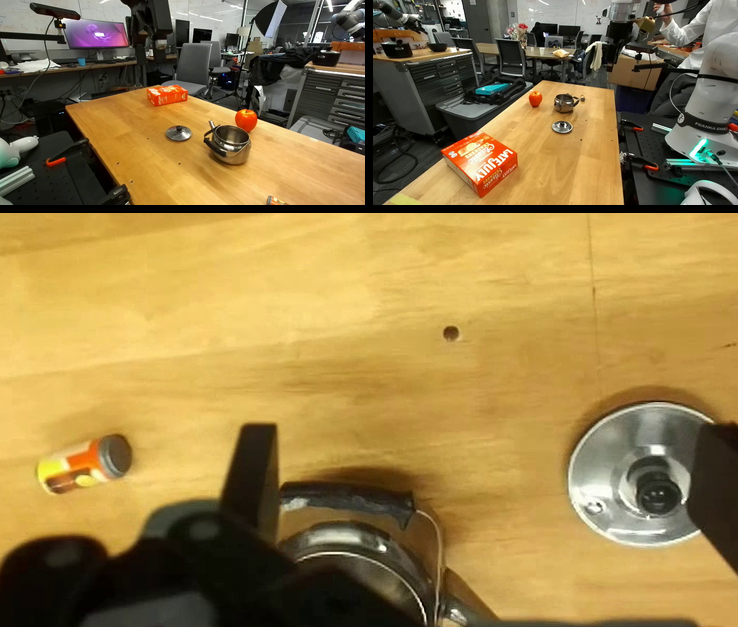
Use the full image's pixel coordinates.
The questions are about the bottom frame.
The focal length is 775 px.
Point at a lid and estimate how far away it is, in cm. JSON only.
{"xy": [631, 459], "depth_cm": 45.1}
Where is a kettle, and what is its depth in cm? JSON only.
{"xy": [331, 535], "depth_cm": 43.6}
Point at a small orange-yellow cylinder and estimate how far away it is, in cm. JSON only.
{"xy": [85, 464], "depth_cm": 48.7}
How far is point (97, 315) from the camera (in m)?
0.48
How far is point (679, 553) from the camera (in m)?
0.47
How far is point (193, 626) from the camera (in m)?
0.11
